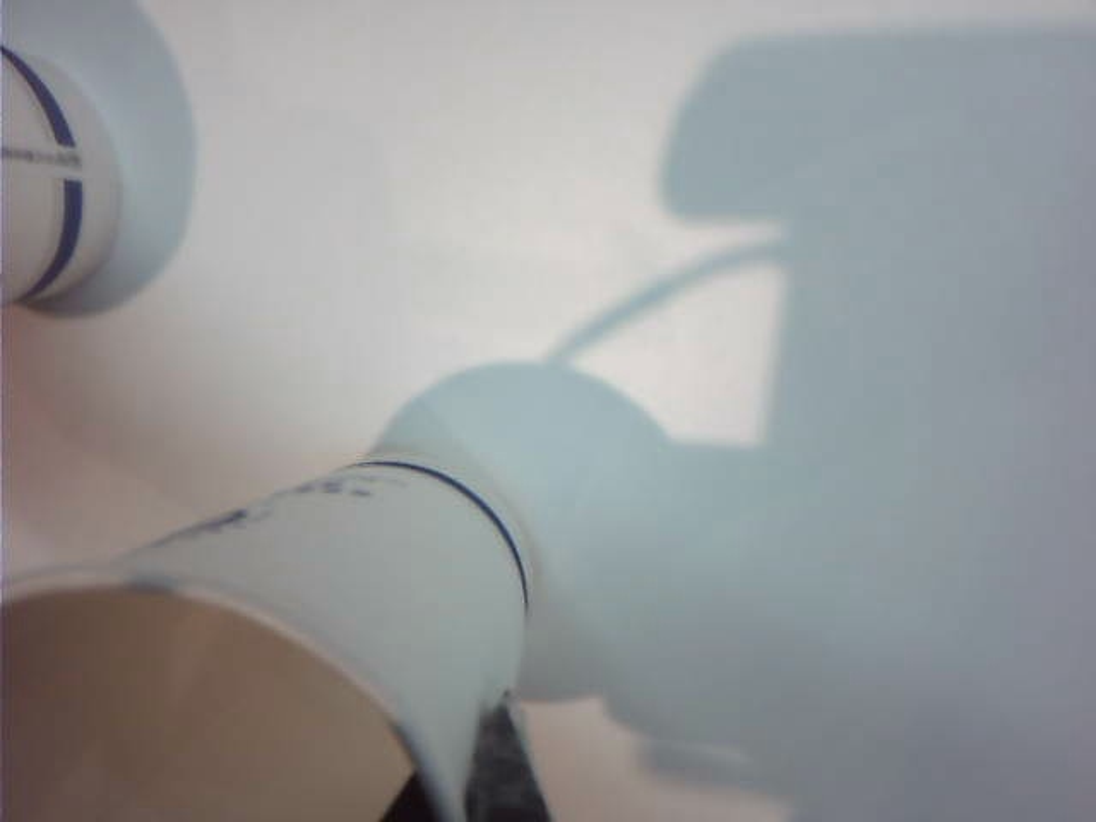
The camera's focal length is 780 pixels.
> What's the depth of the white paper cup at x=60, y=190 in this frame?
158 mm
